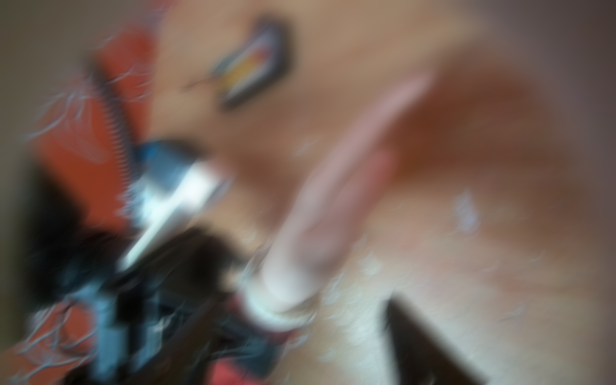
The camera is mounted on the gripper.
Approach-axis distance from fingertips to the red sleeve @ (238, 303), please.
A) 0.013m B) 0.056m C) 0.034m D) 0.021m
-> C)
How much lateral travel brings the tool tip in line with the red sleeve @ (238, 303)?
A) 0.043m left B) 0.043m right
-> A)
